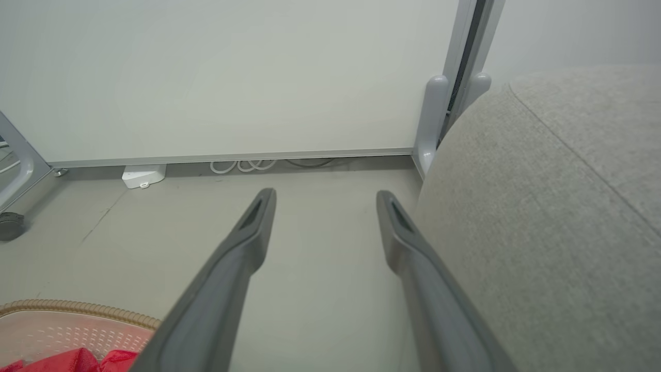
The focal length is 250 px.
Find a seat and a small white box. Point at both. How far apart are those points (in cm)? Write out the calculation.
Seat: at (543, 206), depth ≈ 14.2 cm
Small white box: at (143, 176), depth ≈ 62.5 cm
Gap in the image plane ≈ 58.9 cm
Depth gap = 62.5 − 14.2 = 48.3 cm
Straight-line distance = √(gap in the image plane² + depth gap²) = √(58.9² + 48.3²) = 76.2 cm
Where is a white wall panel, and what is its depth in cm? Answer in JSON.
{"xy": [233, 77], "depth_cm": 46.6}
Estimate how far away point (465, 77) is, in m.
0.473
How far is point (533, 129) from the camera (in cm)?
17.2
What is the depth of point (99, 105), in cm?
50.1
